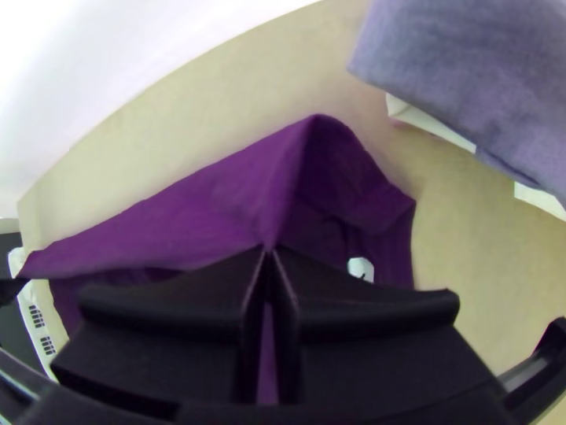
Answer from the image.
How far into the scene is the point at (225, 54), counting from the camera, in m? 0.217 m.
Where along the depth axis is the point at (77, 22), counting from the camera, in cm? 17.7 cm.
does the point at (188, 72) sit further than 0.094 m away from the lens Yes.
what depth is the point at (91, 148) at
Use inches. 11.8 in.
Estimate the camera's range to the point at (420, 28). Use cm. 9.7 cm.
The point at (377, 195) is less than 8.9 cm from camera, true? No.
